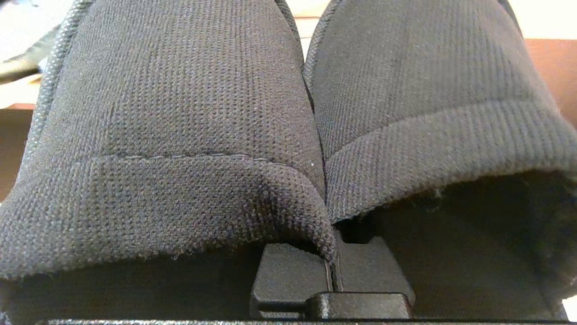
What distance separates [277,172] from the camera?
0.287ft

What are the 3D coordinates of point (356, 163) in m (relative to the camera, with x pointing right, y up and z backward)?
(0.023, 0.000, -0.102)

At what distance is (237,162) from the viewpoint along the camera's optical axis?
8.6cm

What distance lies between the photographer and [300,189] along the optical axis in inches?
3.50

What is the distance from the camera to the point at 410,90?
104mm

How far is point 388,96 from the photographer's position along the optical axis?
0.350ft

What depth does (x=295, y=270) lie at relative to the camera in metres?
0.083

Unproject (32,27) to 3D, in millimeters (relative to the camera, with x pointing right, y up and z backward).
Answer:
(-592, 312, -667)

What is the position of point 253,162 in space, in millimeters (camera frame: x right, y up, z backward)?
(-11, 0, -87)

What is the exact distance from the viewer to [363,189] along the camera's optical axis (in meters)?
0.099

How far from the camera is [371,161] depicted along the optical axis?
99 millimetres

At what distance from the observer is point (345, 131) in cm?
10.9
